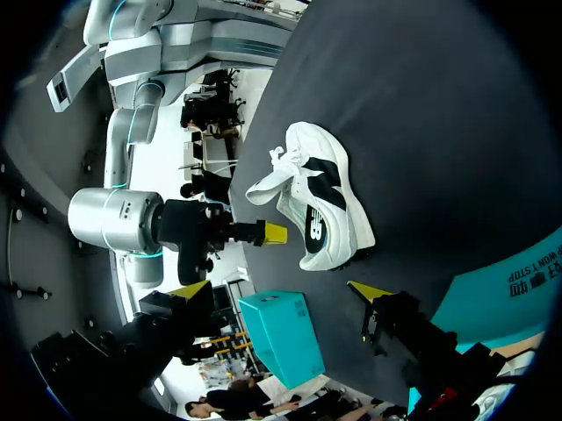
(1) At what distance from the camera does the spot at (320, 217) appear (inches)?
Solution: Around 10.7 inches
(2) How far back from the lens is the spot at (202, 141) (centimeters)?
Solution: Around 320.1 centimeters
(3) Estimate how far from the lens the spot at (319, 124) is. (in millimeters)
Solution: Around 348 millimeters
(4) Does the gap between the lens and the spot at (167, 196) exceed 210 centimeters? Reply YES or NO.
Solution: YES
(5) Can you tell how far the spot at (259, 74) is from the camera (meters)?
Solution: Around 2.244 meters
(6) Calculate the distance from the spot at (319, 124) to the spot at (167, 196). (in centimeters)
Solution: Around 341.7 centimeters
